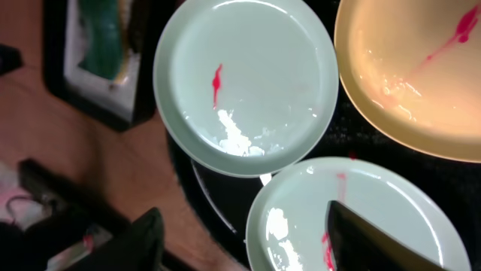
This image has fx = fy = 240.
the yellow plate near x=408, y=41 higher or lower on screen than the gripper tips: higher
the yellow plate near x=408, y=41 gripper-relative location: 12.8 cm right, 6.0 cm up, 12.4 cm forward
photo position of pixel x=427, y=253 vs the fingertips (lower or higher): lower
